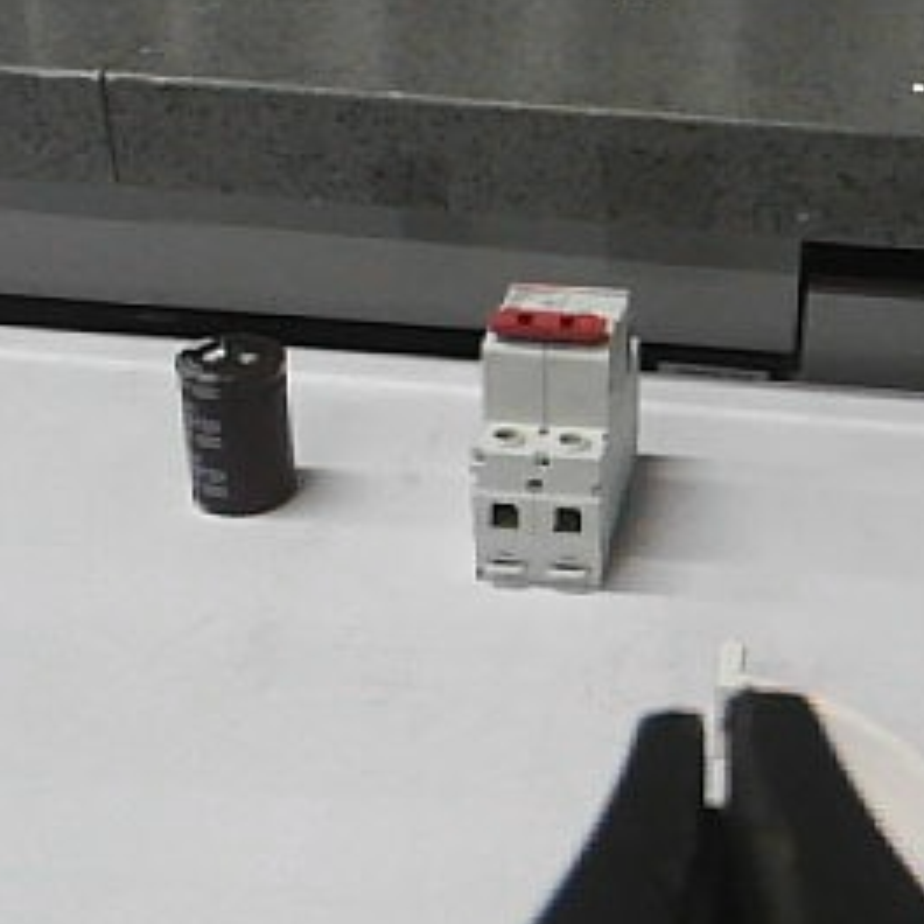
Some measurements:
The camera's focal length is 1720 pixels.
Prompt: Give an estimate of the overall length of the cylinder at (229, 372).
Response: 5.3 centimeters

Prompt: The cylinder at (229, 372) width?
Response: 2.8 centimeters

